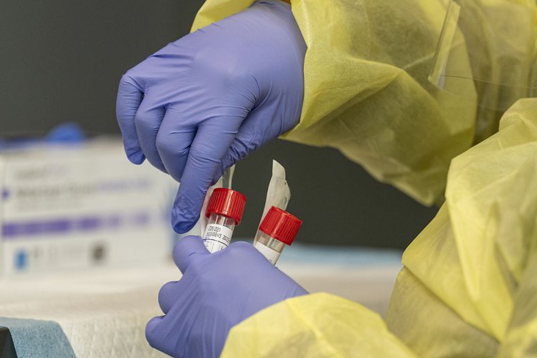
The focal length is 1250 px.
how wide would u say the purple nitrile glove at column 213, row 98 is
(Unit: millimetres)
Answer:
92
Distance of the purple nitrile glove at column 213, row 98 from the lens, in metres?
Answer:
0.819
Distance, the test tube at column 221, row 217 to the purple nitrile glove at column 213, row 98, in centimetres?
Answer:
8.1
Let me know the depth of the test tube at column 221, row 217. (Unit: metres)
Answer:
0.799
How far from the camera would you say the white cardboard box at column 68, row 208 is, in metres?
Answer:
1.311
